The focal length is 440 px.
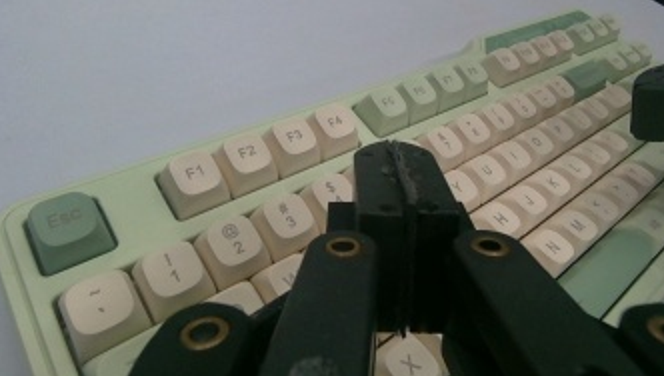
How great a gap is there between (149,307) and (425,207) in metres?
0.083

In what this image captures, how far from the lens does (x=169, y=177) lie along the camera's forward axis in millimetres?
137

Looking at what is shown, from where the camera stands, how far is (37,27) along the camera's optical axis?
228 mm

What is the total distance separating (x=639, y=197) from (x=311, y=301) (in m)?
0.189

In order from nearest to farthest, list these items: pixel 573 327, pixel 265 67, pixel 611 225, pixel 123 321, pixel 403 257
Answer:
pixel 573 327, pixel 403 257, pixel 123 321, pixel 611 225, pixel 265 67

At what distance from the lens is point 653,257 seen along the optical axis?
0.169 meters

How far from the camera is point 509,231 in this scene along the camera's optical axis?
158mm

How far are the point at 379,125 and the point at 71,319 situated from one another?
0.405ft

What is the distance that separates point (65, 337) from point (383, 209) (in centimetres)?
9.1

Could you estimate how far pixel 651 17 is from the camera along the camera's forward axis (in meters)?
0.406

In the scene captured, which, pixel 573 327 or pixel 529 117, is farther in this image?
pixel 529 117

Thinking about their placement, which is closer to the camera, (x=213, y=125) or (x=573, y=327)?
(x=573, y=327)

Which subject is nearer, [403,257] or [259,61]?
[403,257]

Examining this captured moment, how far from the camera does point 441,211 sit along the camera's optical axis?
76 millimetres

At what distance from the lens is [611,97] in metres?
0.230

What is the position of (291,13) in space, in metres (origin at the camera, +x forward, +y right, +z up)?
(0.284, -0.027, 0.116)

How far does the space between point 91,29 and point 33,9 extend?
0.114 feet

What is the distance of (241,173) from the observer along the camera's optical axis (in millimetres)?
143

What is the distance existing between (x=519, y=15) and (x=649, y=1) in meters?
0.202

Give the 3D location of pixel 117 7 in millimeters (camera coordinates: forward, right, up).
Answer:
(252, -126, 106)

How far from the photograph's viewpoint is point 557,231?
166mm

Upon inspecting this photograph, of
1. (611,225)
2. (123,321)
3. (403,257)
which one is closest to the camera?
(403,257)

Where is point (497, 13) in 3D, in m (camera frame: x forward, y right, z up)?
(0.346, 0.135, 0.144)
